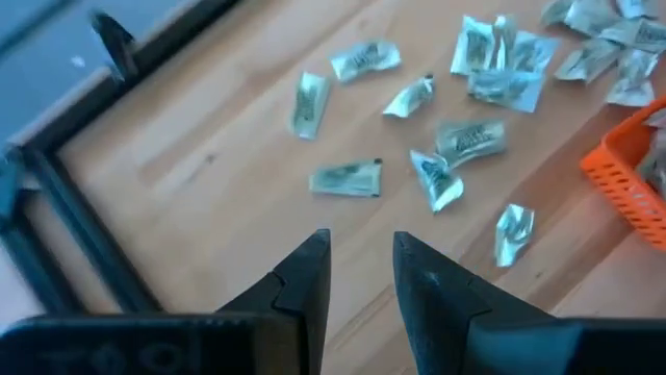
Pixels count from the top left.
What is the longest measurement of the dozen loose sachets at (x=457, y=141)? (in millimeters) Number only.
61
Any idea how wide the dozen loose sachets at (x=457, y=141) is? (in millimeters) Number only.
34
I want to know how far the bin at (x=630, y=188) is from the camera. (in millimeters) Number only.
244
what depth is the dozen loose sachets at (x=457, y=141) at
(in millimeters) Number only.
294
